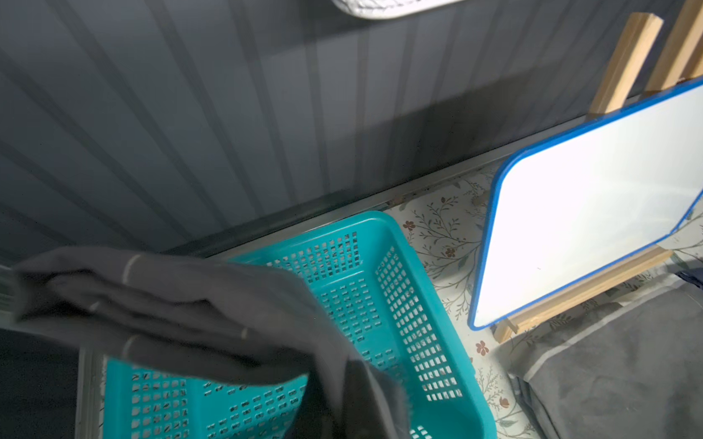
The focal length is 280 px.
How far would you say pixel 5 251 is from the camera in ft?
0.977

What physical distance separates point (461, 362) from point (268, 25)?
1.138ft

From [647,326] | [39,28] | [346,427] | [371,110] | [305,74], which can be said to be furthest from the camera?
[647,326]

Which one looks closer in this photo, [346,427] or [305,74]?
[346,427]

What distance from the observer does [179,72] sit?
23.5cm

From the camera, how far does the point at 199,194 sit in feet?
1.164

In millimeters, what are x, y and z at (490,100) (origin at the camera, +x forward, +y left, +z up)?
(448, -213, 174)

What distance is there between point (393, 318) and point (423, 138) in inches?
10.35

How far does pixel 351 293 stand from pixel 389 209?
154 mm

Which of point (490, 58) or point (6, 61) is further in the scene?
point (490, 58)

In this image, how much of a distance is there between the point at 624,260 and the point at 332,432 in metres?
0.449

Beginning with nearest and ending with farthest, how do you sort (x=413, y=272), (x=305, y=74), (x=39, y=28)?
(x=39, y=28) < (x=305, y=74) < (x=413, y=272)

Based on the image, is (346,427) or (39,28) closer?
(346,427)

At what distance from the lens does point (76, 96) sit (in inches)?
8.49

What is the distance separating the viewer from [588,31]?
0.414 metres

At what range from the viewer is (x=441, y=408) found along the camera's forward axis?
32.4 cm

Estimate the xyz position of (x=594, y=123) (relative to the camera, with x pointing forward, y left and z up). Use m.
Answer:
(0.204, -0.166, 0.062)

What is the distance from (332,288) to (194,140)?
0.856ft

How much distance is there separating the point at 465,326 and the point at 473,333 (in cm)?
1.3

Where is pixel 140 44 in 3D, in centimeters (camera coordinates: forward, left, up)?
(20.8, 16.6, 12.9)

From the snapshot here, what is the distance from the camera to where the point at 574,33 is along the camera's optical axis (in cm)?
40.7

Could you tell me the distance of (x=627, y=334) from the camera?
389mm

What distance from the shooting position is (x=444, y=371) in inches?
12.43
